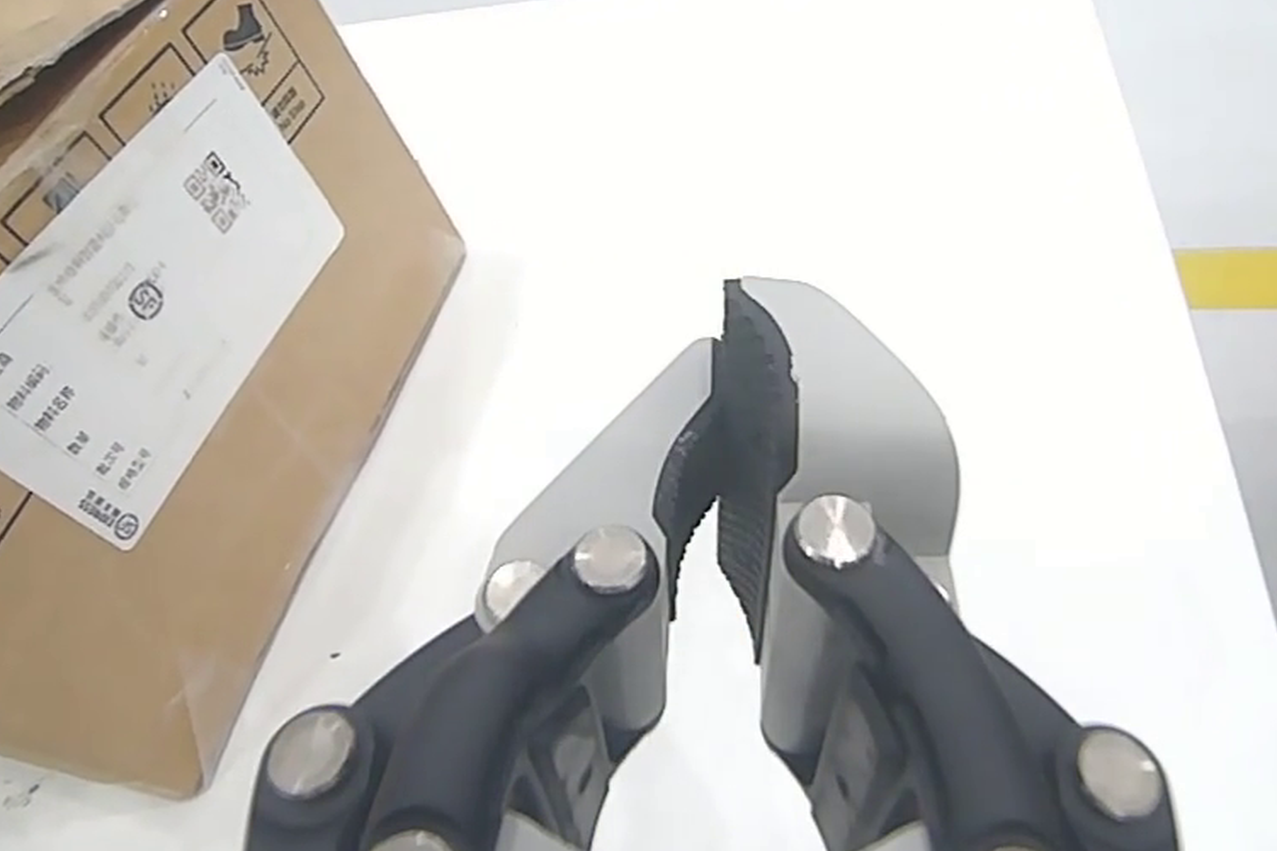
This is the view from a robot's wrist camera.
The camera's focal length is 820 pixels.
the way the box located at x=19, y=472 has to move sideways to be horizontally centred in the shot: right.
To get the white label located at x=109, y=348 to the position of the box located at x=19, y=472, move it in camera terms 0 inches to the left, 1 inch down and 1 inch back.
